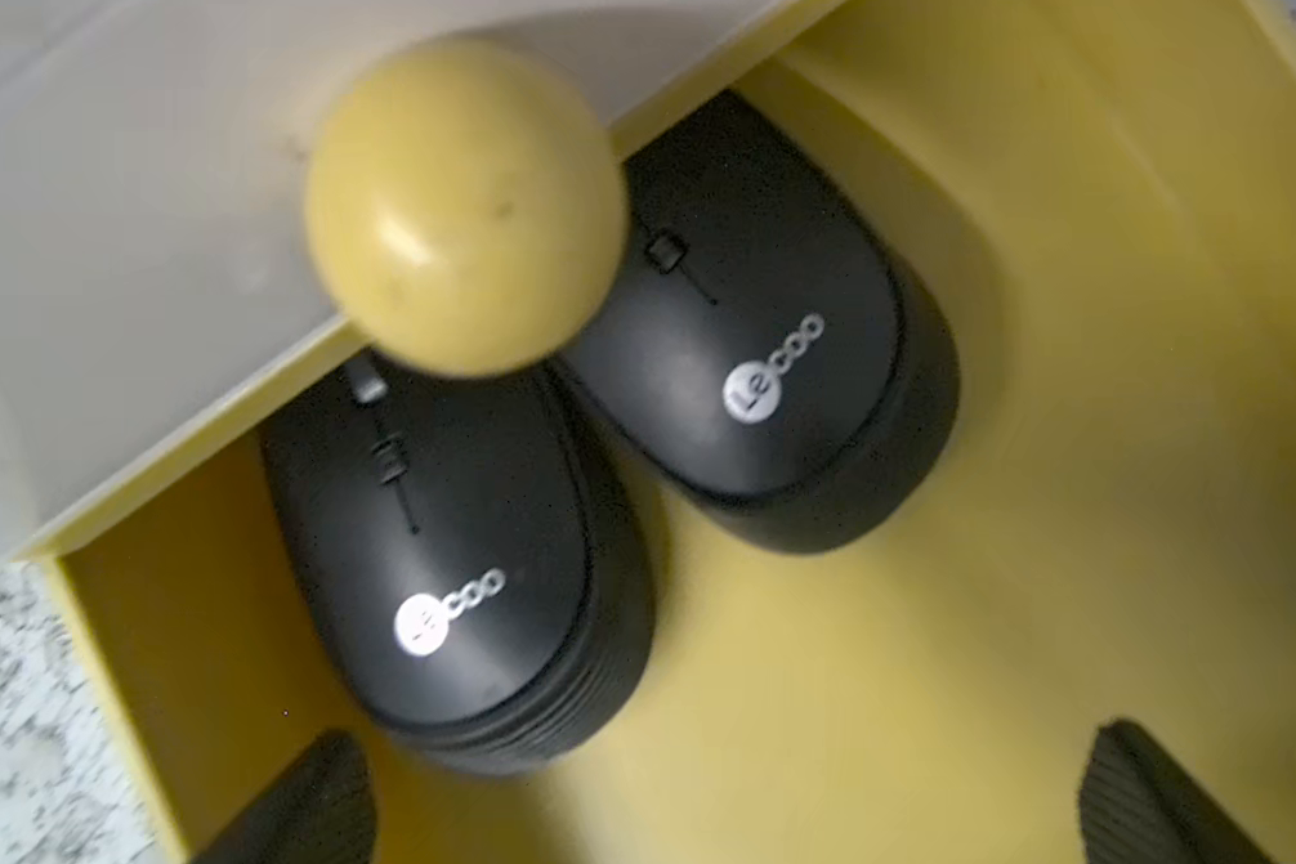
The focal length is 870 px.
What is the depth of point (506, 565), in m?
0.145
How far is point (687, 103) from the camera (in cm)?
11.8
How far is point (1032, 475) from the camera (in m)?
0.169
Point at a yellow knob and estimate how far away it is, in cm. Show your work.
Location: (461, 201)
Edges: (330, 296), (598, 120)
Size in the image = sqrt((598 - 330)^2 + (296 - 120)^2) = 321 px
Actual size: about 2.7 cm
Depth = focal length * actual size / size in the image = 870 * 2.7 / 321 = 7.3 cm
